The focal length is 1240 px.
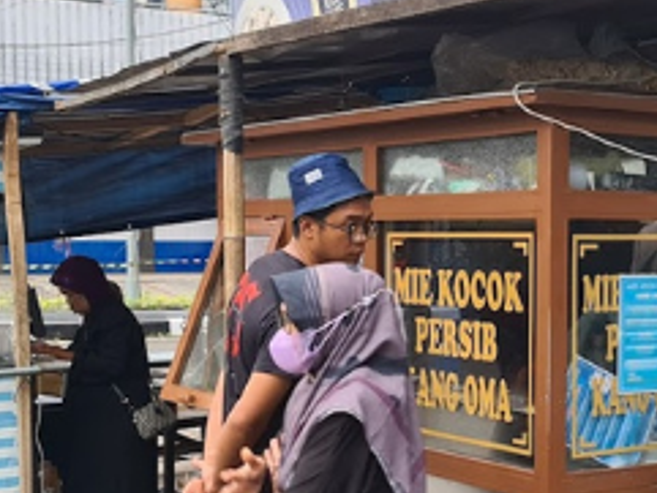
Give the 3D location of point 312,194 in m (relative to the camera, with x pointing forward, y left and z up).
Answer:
(3.32, 0.04, 0.14)

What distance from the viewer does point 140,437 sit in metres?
6.01

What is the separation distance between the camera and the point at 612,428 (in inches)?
137

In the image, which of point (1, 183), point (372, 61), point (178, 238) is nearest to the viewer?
point (372, 61)

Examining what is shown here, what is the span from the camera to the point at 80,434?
6.00m

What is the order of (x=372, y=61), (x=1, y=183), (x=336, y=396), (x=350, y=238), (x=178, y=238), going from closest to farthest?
(x=336, y=396) < (x=350, y=238) < (x=372, y=61) < (x=1, y=183) < (x=178, y=238)

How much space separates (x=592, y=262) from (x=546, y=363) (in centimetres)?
32

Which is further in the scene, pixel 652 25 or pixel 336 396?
pixel 652 25

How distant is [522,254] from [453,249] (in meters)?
0.35

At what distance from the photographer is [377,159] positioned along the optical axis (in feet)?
13.4

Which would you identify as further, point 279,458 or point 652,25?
point 652,25

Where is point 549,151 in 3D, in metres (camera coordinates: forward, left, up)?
(3.37, -0.61, 0.26)

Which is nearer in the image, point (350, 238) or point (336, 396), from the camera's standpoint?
point (336, 396)

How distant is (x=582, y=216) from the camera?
3.42m

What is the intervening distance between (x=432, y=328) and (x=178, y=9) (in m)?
26.4

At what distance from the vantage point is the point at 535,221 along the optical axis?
3416 millimetres

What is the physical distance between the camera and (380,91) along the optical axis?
5.49 metres

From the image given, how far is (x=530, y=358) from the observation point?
346 cm

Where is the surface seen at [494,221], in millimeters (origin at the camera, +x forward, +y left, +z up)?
(3594, -488, 72)

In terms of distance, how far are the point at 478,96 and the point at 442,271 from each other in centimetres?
62

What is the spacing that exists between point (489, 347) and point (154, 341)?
46.6 feet

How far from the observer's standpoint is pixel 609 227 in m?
3.49

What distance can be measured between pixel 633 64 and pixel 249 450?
184 cm
